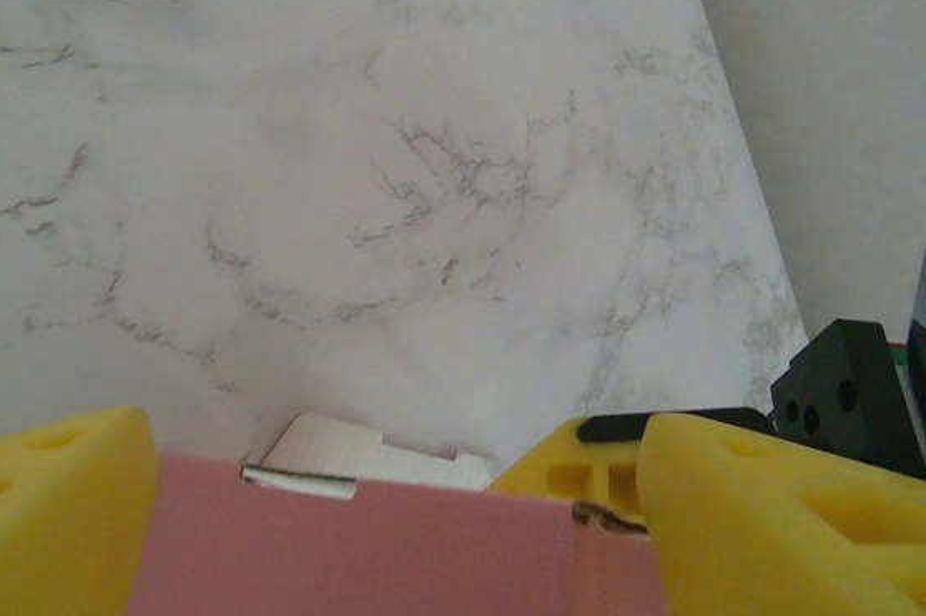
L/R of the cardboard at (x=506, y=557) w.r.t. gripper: right
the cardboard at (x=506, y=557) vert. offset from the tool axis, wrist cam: down by 1.2 cm
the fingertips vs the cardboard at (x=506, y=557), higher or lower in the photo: higher
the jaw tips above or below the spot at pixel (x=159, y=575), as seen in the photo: above
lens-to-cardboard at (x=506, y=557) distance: 9.2 cm
